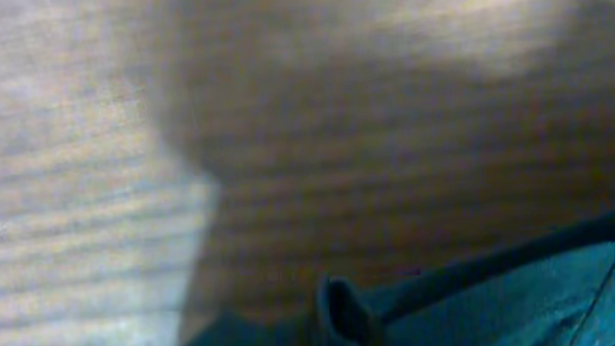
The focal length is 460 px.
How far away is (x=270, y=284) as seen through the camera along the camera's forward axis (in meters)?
0.174

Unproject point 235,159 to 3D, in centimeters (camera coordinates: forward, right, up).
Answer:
(16.9, -2.6, 0.5)

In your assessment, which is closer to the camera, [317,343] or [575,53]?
[317,343]

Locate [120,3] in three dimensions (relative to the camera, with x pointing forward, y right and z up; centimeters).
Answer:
(16.3, -6.5, 5.9)

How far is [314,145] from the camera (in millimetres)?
168

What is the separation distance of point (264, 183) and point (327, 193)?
0.076 ft

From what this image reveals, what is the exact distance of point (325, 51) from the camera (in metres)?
0.164

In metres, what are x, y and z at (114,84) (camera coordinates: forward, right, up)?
(0.167, -0.068, 0.031)

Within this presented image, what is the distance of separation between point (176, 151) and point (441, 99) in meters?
0.097

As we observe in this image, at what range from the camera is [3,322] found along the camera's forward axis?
0.177 m

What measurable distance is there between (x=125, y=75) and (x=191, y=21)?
0.099ft

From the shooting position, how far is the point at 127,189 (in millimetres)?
171

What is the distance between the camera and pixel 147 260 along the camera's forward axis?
17.4 centimetres

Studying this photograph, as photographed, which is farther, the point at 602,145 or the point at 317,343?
the point at 602,145

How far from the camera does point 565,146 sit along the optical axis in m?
0.167

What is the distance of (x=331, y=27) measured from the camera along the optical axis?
0.163 meters

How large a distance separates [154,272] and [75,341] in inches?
1.57

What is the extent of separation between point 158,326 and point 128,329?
1.1 cm

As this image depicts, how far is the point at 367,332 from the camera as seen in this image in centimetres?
7.9

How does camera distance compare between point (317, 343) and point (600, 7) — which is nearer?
point (317, 343)

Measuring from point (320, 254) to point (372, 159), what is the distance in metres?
0.040
